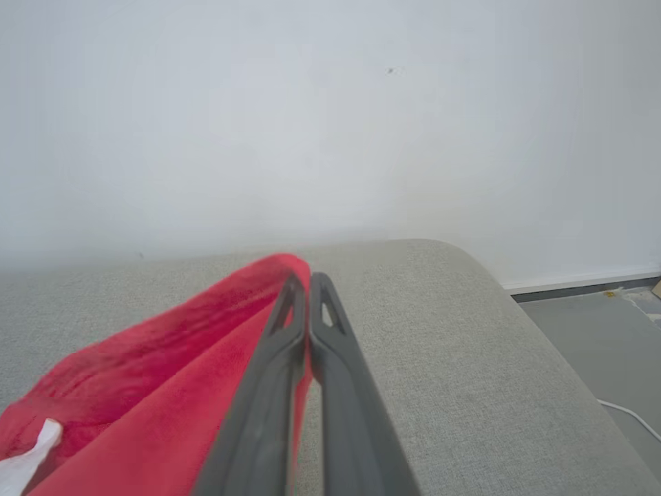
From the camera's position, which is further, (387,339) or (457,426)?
(387,339)

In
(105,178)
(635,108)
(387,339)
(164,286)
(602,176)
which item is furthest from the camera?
(602,176)

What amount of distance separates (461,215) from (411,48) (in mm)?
318

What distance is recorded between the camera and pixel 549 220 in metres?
0.737

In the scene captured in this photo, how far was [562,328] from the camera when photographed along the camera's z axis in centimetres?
81.2

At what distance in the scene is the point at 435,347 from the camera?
13.42 inches

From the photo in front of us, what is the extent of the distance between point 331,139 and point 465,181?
0.873ft

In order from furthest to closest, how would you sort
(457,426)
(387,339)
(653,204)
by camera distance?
(653,204)
(387,339)
(457,426)

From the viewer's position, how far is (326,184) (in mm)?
582

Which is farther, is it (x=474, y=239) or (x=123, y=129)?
(x=474, y=239)

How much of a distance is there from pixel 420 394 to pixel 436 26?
0.476 meters

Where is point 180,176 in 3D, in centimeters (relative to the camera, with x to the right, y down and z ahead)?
(-23.1, -11.1, 52.3)

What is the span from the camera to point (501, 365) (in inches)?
13.15

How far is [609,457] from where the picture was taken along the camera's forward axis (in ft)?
0.896

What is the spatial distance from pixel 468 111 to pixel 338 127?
21.2 centimetres

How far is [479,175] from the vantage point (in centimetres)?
63.2

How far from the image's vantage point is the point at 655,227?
2.732 feet

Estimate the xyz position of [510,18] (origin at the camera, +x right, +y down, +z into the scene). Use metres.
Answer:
(0.252, -0.319, 0.491)

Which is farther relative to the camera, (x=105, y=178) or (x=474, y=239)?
(x=474, y=239)

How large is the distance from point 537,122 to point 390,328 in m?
0.479

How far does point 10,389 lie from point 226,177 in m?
0.379

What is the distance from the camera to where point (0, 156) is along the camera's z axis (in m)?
0.452

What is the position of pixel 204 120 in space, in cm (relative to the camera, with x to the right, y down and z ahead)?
(-17.8, -18.1, 48.9)
